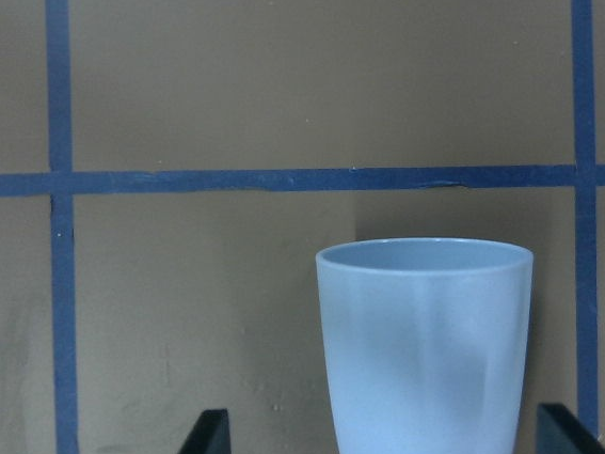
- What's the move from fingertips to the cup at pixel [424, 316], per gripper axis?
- right 0.013 m, up 0.034 m, back 0.002 m
